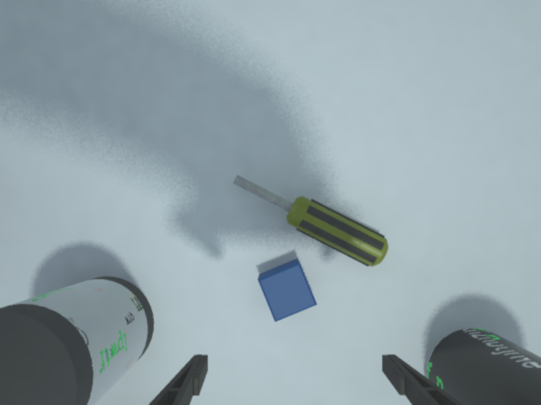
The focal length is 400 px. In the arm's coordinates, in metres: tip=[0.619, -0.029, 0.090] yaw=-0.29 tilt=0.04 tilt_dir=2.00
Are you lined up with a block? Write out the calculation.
Block: at (286, 289)
Spot straight below the gripper: (286, 303)
Offset right in the picture ≈ 0.001 m
Offset up in the picture ≈ 0.009 m
Picture right, in the arm's axes = (cos(yaw), sin(yaw)) = (cos(-0.29), sin(-0.29)) = (0.958, -0.286)
Picture up, in the arm's axes = (-sin(yaw), cos(yaw)) = (0.286, 0.958)
Move = offset right × picture right + offset up × picture up = 0.001 × (0.958, -0.286) + 0.009 × (0.286, 0.958) = (0.004, 0.008) m
Target = tip + move = (0.619, -0.029) + (0.004, 0.008) = (0.623, -0.021) m
Distance to move = √(0.004² + 0.008²) = 0.009 m
Lined up (within 0.02 m)? 0.009 < 0.02, so yes
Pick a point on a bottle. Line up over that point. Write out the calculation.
Bottle: at (72, 342)
Spot straight below the gripper: (286, 303)
Offset right in the picture ≈ -0.101 m
Offset up in the picture ≈ -0.003 m
Picture right, in the arm's axes = (cos(yaw), sin(yaw)) = (cos(-0.29), sin(-0.29)) = (0.958, -0.286)
Picture up, in the arm's axes = (-sin(yaw), cos(yaw)) = (0.286, 0.958)
Move = offset right × picture right + offset up × picture up = -0.101 × (0.958, -0.286) + (-0.003) × (0.286, 0.958) = (-0.098, 0.026) m
Target = tip + move = (0.619, -0.029) + (-0.098, 0.026) = (0.521, -0.003) m
Distance to move = √((-0.098)² + 0.026²) = 0.101 m
Already lined up (within 0.02 m)? 0.101 ≥ 0.02, so no
